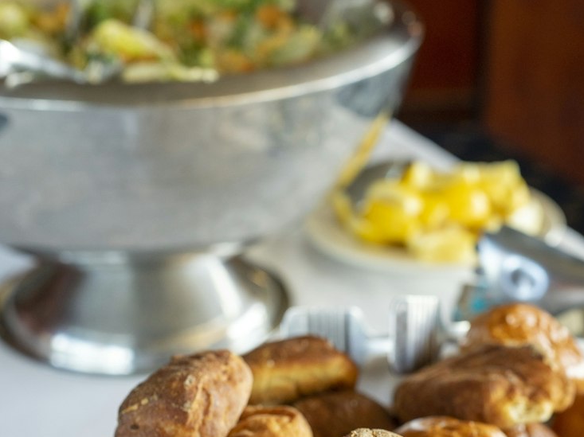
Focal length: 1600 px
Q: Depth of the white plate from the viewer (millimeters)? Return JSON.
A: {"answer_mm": 1028}
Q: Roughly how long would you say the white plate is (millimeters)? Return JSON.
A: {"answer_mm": 166}
